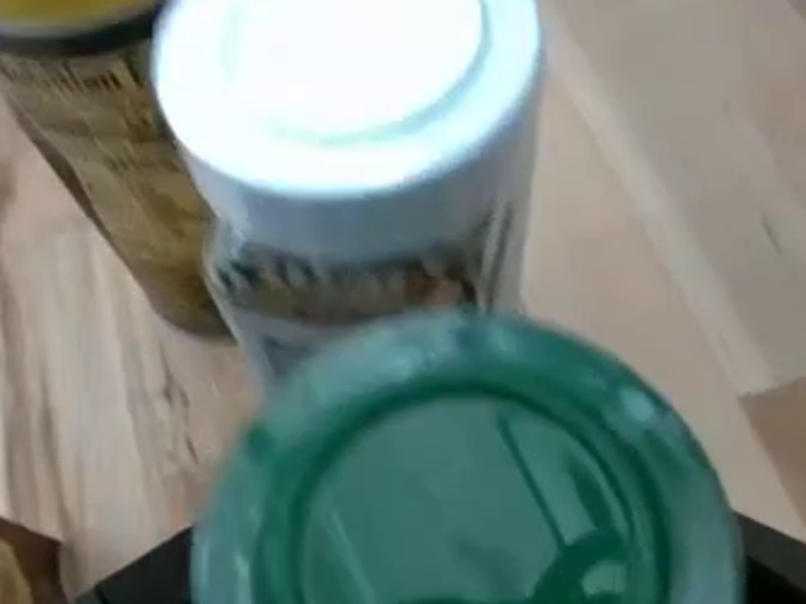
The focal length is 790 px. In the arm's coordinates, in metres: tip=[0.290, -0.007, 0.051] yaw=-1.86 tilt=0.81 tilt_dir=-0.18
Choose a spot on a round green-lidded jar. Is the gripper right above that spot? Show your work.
Round green-lidded jar: at (466, 564)
Going straight down, the gripper lands at: (477, 533)
Offset right in the picture ≈ 0.000 m
Offset up in the picture ≈ -0.015 m
Picture right, in the arm's axes = (cos(yaw), sin(yaw)) = (cos(-1.86), sin(-1.86)) = (-0.285, -0.958)
Picture up, in the arm's axes = (-sin(yaw), cos(yaw)) = (0.958, -0.285)
Move = offset right * picture right + offset up * picture up = 0.000 * (-0.285, -0.958) + (-0.015) * (0.958, -0.285) = (-0.014, 0.004) m
Target = tip + move = (0.290, -0.007) + (-0.014, 0.004) = (0.276, -0.003) m
Distance to move = sqrt((-0.014)^2 + 0.004^2) = 0.015 m
Lined up (within 0.02 m)? 0.015 < 0.02, so yes
